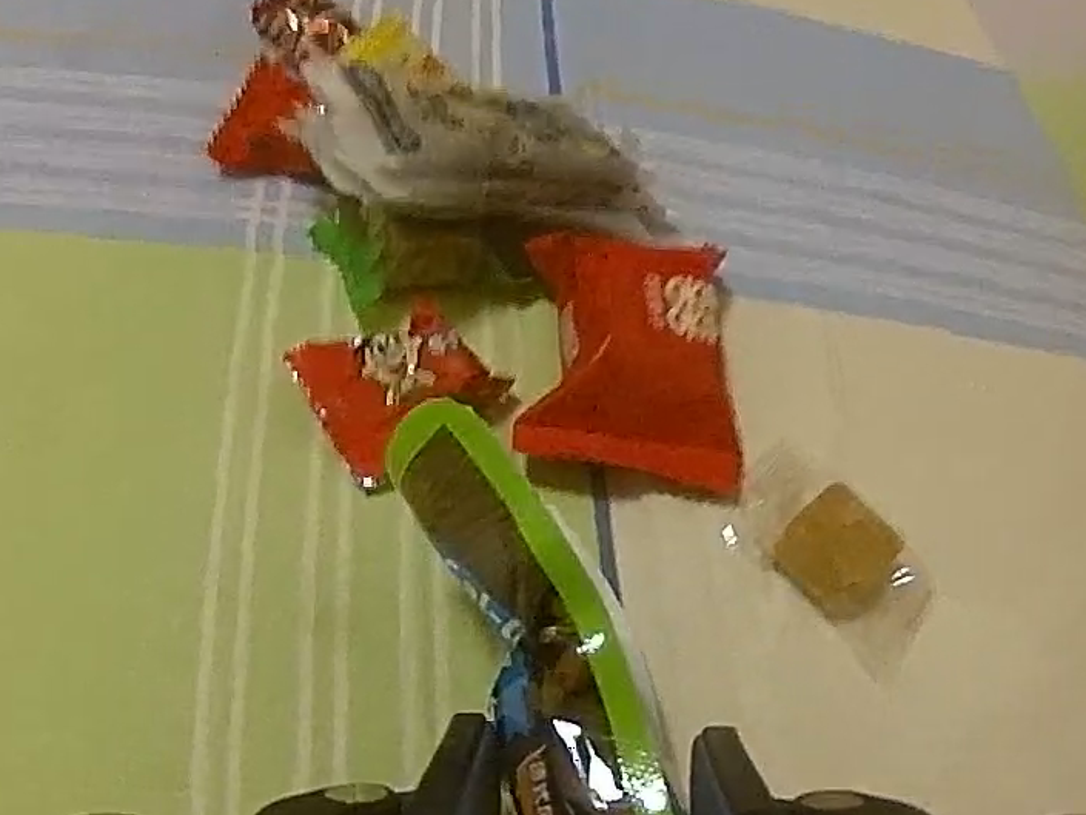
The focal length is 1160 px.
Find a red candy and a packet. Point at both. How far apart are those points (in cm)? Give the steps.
Red candy: at (643, 393), depth: about 23.4 cm
Packet: at (368, 379), depth: about 22.5 cm
Difference across the image: about 5.4 cm
Depth difference = 23.4 - 22.5 = 0.9 cm
Straight-line distance = sqrt(difference across the image^2 + depth difference^2) = sqrt(5.4^2 + 0.9^2) = 5.5 cm
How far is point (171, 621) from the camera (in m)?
0.196
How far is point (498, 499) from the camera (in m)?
0.159
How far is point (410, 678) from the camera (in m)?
0.203
